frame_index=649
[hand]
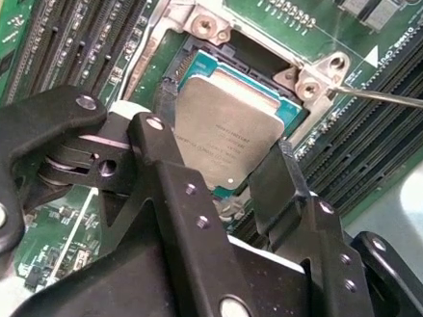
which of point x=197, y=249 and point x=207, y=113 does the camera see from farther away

My answer is point x=207, y=113.

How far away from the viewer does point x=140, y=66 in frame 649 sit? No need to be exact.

The depth is 6 in.

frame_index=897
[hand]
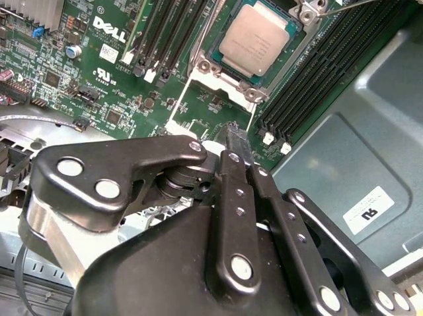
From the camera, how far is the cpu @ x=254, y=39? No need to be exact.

8 in.

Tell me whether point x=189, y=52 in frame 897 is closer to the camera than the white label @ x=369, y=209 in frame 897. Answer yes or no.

No.

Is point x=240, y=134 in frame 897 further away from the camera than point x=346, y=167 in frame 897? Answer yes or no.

No.

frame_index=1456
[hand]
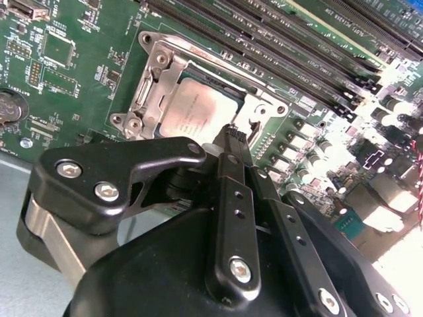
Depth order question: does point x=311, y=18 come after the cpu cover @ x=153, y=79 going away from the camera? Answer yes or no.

No.

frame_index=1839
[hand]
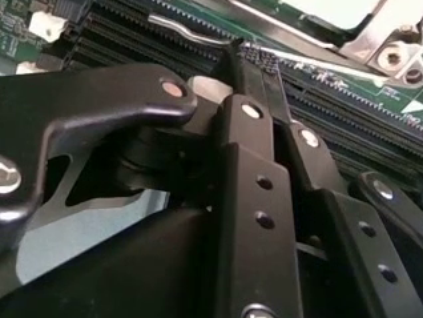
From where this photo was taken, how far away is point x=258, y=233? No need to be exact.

3 in.

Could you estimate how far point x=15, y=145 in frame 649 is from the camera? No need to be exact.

I'd say 3 in.

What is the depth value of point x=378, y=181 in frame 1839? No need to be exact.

That's 5 in.

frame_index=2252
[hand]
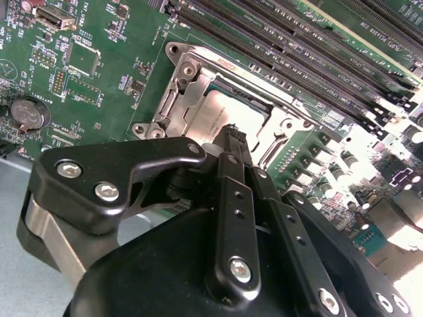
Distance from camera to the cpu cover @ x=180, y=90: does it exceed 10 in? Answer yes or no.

No.

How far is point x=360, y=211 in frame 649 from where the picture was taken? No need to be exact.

Around 7 in.

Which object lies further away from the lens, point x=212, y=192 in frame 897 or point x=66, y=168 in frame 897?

My answer is point x=212, y=192 in frame 897.

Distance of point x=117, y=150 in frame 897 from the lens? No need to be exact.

Looks like 3 in.

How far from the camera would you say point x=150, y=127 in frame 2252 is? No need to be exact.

Its depth is about 7 in.

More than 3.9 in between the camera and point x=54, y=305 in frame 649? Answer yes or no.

No.

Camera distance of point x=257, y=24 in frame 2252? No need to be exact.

5 in or so.

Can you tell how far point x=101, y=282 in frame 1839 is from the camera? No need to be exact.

Estimated at 3 in.

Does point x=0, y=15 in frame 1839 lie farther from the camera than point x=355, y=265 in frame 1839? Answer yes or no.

Yes.

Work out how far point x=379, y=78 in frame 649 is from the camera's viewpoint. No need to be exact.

Roughly 6 in.

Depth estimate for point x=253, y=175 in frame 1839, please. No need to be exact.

Approximately 4 in.

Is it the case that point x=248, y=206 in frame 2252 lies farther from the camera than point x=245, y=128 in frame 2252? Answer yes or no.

No.

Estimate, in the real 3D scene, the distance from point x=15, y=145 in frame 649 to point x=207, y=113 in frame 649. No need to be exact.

3 in

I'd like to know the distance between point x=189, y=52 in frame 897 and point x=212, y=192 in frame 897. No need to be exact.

About 6 in apart.

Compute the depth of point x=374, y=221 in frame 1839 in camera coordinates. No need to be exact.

About 4 in.

